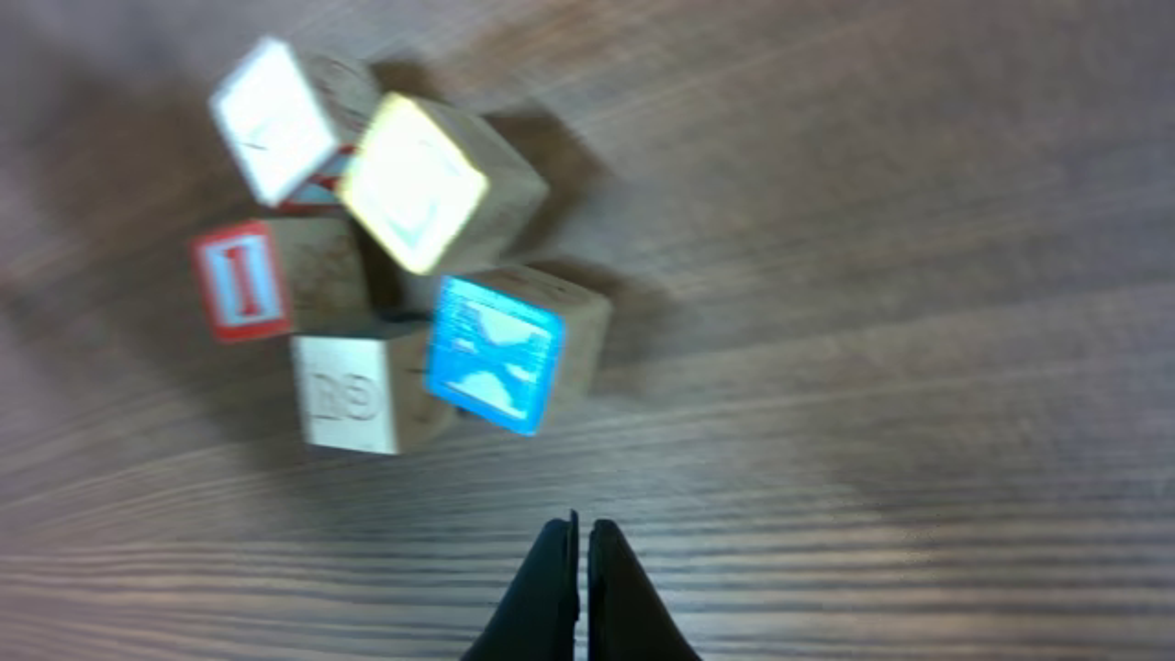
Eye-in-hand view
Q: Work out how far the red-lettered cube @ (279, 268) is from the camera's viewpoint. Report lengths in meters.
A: 0.153
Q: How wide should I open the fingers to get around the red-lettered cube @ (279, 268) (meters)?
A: 0.029
